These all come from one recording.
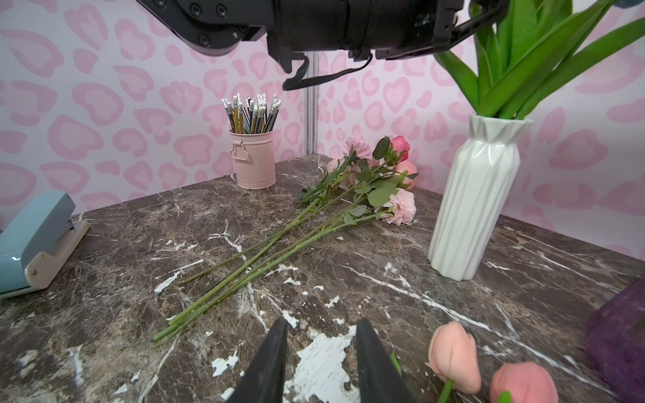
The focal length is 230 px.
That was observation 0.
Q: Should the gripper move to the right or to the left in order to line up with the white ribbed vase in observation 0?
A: Right
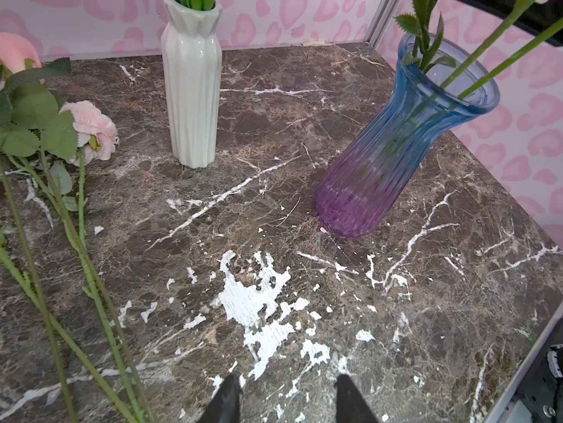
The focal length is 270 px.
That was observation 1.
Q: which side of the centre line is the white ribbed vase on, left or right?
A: Left
